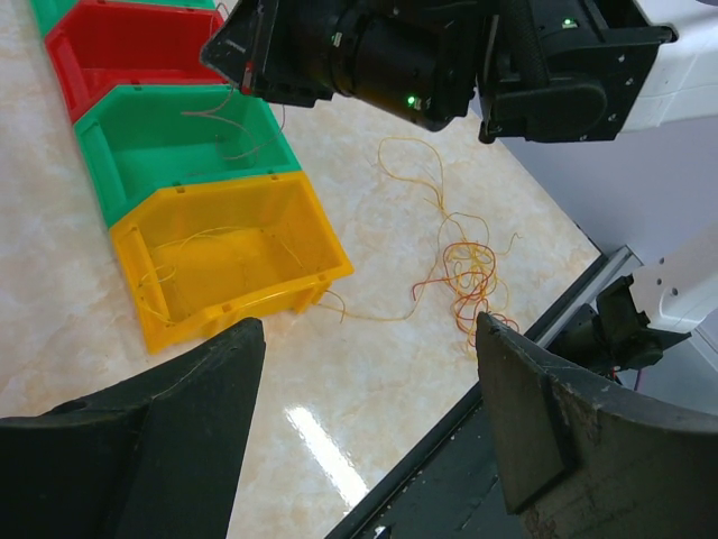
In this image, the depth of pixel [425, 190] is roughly 63.1 cm.
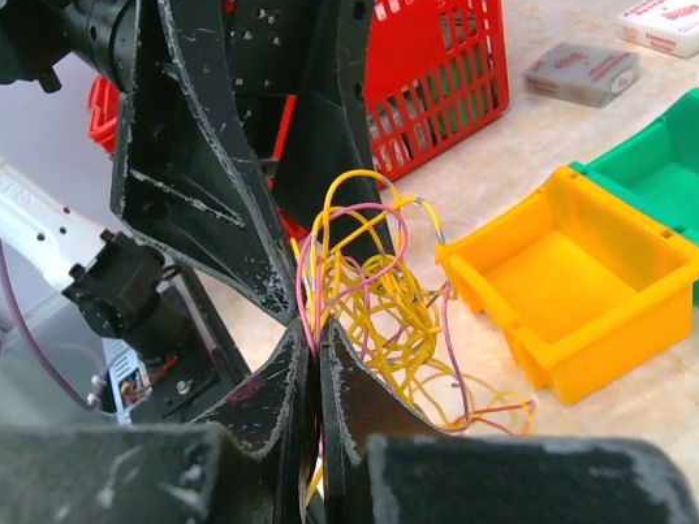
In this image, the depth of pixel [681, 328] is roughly 34.8 cm.
